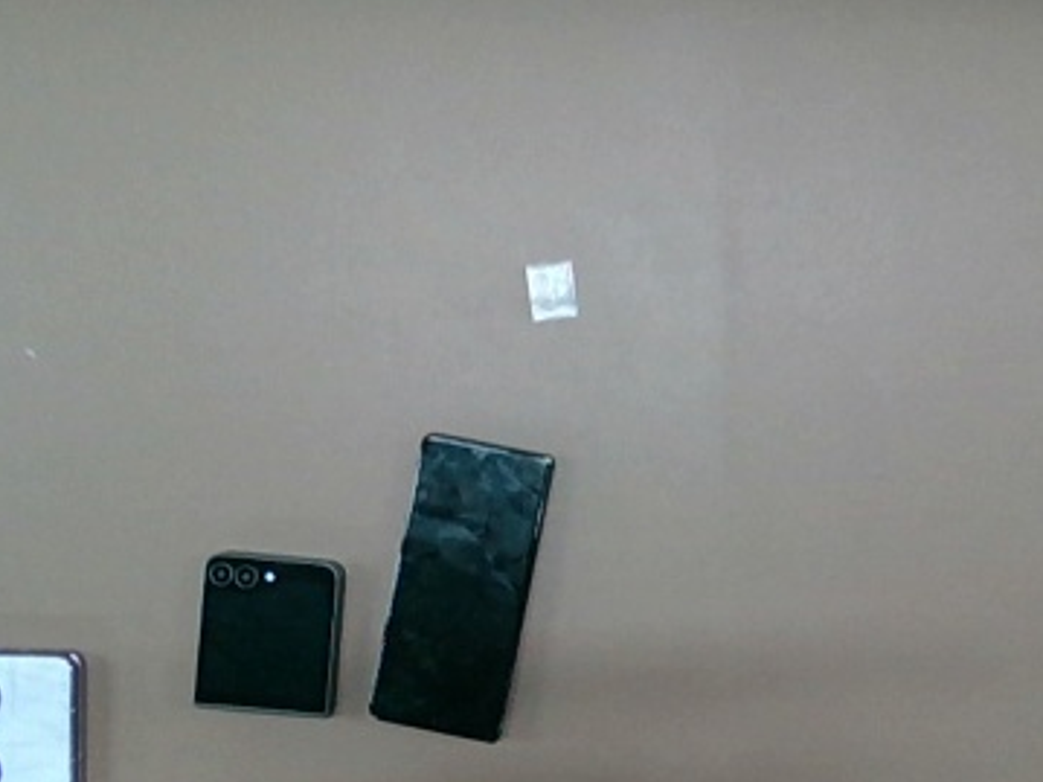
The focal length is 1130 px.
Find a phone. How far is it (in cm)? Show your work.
Location: (477, 510)
Opposite edges: (433, 731), (490, 445)
Span in the image = √((490 − 433)² + (731 − 445)²) = 292 px
Real span ≈ 15.7 cm
Distance = focal length × real span ÷ span in the image = 1130 × 15.7 ÷ 292 = 60.8 cm
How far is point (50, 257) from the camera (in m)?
0.598
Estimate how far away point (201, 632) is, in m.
0.599
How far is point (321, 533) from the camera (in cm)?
61.0
